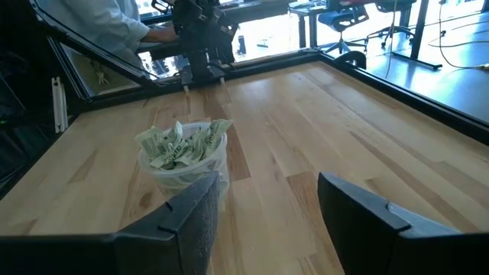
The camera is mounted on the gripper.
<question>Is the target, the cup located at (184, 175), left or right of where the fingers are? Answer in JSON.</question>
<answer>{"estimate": "left"}</answer>
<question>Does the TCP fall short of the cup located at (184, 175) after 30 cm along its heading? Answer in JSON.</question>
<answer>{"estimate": false}</answer>
